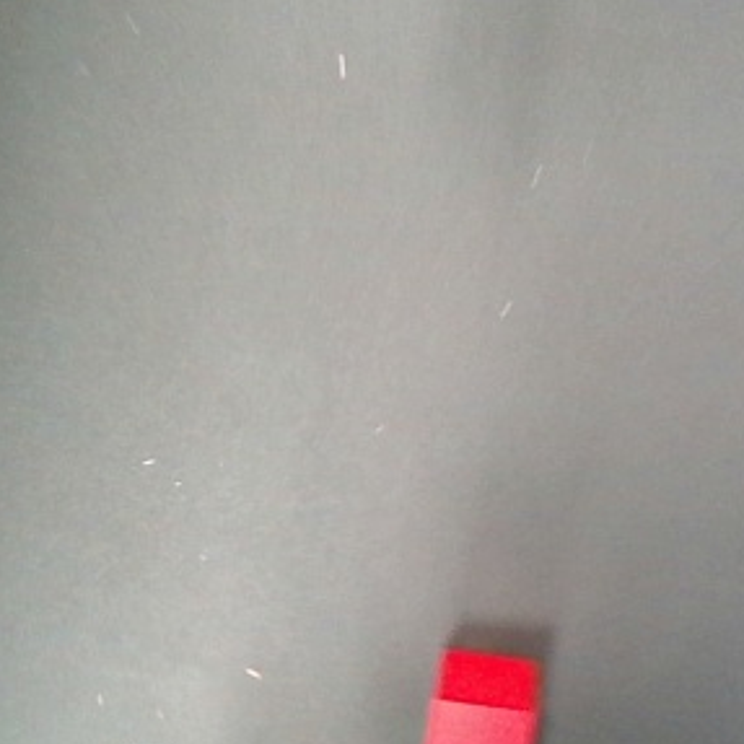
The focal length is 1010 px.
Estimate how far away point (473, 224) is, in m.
0.325
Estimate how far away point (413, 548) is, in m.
0.355
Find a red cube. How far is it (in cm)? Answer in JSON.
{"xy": [488, 698], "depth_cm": 33.8}
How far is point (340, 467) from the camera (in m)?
0.344
